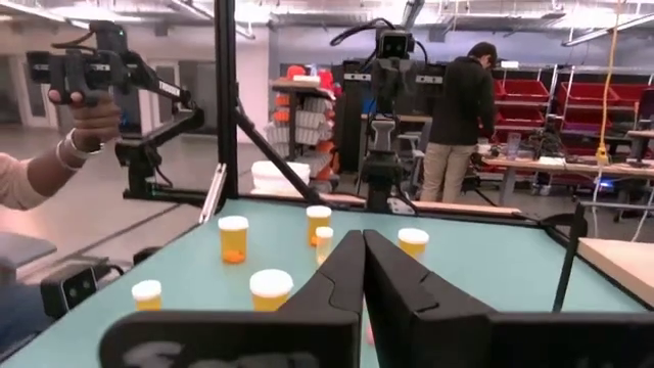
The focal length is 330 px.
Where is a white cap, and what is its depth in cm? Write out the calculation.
Position in the image: (271, 281)
Edge pixels: (249, 283), (292, 283)
Apparent size = 292 - 249 = 43 px
Actual size ≈ 4.5 cm
Distance = focal length × actual size / apparent size = 330 × 4.5 / 43 = 34.5 cm
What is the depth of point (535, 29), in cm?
448.0
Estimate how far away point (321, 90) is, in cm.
279.4
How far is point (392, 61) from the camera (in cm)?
57.7
